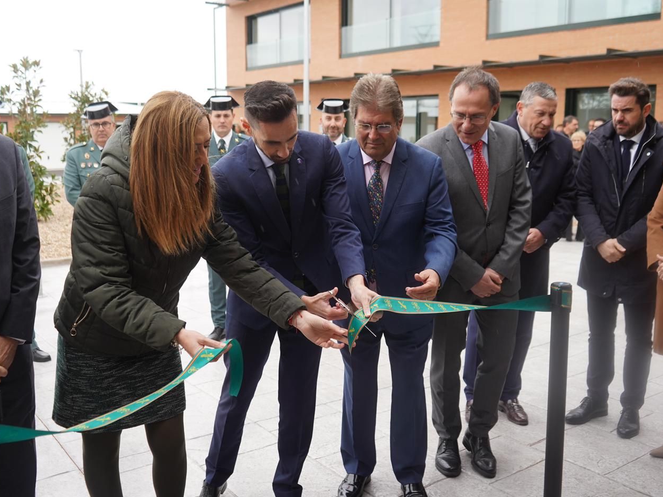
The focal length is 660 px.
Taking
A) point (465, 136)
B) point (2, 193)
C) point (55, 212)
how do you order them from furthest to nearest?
point (55, 212) → point (465, 136) → point (2, 193)

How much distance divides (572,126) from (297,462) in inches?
419

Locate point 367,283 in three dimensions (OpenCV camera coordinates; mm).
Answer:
(183, 177, 3335)

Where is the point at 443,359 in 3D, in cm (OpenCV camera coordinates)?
(64, 63, 379)

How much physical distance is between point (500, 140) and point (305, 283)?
142 cm

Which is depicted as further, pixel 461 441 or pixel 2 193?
pixel 461 441

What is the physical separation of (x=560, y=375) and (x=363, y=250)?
110 centimetres

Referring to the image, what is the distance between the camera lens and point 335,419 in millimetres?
4444

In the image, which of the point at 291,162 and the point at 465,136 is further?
the point at 465,136

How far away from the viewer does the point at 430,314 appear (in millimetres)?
3502

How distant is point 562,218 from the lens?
14.3 feet

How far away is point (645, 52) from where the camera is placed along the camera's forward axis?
13237 millimetres

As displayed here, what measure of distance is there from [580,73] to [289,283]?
13843mm

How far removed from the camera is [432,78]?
732 inches

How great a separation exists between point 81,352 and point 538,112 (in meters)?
3.12

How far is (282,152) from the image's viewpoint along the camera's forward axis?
2.94 metres

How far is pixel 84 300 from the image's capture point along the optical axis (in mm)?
2426

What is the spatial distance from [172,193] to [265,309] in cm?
68

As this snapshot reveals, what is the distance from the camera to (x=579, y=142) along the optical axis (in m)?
11.5

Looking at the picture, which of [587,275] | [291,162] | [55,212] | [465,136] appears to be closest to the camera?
[291,162]

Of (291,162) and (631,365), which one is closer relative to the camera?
(291,162)

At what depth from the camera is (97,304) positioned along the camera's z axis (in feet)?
7.51

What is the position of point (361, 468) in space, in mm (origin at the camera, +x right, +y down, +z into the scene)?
(159, 1151, 3460)
